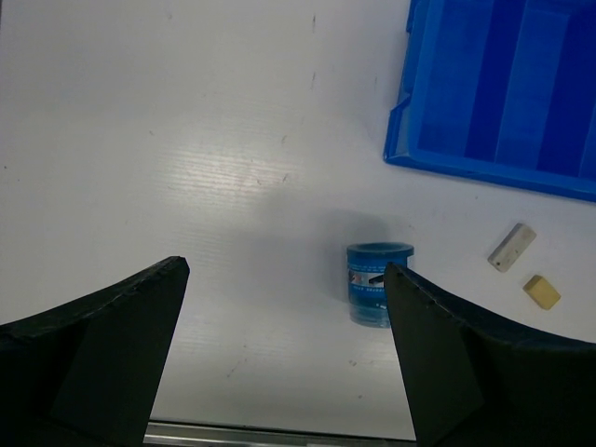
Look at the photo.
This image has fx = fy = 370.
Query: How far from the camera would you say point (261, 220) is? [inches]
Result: About 14.8 inches
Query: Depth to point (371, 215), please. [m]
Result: About 0.384 metres
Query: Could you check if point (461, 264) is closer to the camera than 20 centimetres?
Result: No
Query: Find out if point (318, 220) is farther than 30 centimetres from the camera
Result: Yes
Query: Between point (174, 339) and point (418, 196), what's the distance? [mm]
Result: About 297 millimetres
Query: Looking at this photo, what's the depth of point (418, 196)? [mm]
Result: About 386 millimetres
